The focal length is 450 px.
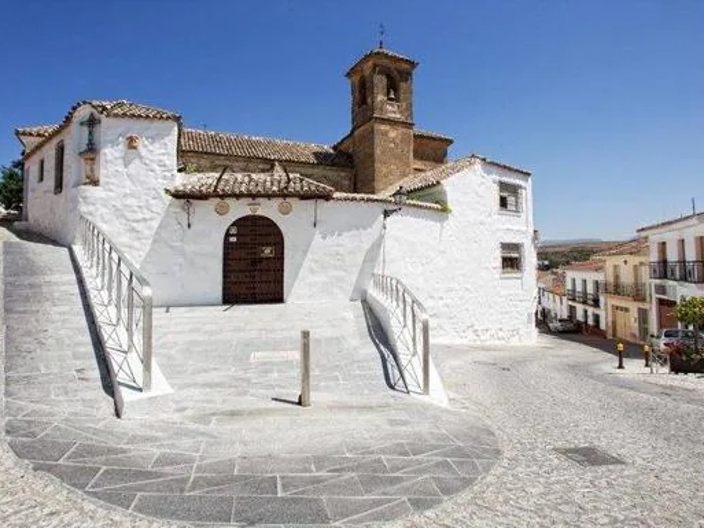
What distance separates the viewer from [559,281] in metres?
44.1

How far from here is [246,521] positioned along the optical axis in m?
3.34

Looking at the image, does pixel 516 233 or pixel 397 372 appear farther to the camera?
pixel 516 233

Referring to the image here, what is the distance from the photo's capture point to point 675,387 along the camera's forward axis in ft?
37.0

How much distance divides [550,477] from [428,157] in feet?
66.9

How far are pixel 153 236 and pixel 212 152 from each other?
6.70m

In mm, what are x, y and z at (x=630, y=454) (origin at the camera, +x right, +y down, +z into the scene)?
(3251, 2227, 5424)

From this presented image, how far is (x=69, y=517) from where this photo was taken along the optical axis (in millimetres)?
3189

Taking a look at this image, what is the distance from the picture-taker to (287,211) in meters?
13.0

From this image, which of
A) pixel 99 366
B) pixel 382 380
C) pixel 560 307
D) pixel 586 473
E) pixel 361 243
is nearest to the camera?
pixel 586 473

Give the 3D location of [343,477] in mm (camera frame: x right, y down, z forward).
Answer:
(-77, 1944, 4133)

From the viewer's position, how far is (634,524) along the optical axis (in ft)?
12.1

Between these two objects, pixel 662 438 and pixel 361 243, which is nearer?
pixel 662 438

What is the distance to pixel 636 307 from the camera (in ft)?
92.4

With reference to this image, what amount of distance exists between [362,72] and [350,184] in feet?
18.7

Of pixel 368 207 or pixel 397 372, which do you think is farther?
pixel 368 207

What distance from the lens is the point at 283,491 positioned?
12.5 ft

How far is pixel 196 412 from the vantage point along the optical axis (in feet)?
18.4

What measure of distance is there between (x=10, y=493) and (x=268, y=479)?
1978mm

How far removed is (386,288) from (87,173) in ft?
28.3

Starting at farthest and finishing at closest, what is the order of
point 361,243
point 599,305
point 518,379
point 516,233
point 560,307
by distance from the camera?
point 560,307, point 599,305, point 516,233, point 361,243, point 518,379

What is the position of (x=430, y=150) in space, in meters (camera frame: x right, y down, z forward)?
(3.98, -5.82, 23.36)

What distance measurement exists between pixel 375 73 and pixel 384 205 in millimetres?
10325
